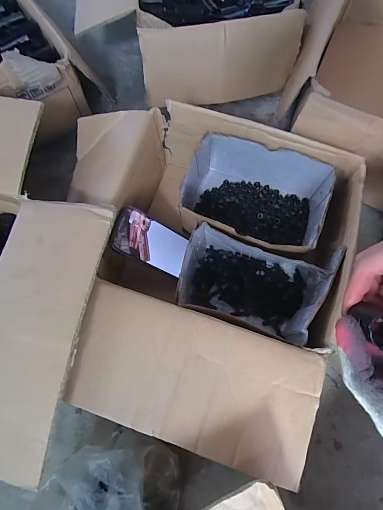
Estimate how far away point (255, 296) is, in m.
0.374
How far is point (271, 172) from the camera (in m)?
0.431
